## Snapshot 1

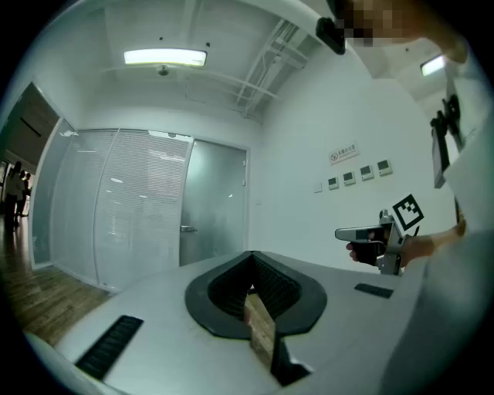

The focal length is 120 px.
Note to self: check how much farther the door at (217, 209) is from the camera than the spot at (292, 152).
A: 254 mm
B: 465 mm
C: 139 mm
A
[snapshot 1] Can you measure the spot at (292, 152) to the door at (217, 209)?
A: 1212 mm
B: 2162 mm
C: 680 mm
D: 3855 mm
A
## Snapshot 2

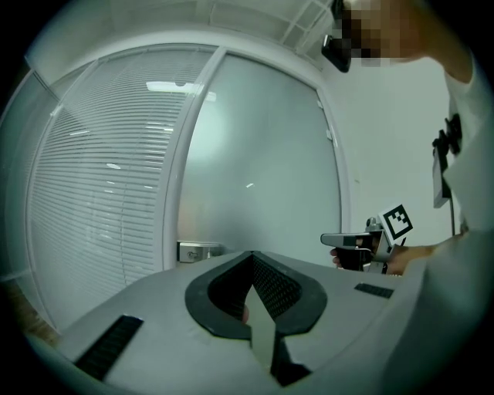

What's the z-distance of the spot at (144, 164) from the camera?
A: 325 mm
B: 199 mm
A
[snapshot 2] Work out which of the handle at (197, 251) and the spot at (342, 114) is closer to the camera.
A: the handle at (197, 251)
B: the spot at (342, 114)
A
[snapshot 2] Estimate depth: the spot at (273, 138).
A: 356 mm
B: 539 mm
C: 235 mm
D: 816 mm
B
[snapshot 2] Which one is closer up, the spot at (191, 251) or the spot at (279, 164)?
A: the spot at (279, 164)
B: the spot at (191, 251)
B
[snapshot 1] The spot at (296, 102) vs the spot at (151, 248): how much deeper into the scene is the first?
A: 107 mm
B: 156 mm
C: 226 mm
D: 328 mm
C
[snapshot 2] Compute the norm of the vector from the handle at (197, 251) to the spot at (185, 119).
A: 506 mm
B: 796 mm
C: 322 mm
A
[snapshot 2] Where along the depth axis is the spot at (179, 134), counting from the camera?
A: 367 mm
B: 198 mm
A
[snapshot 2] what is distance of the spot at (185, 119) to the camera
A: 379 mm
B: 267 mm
A
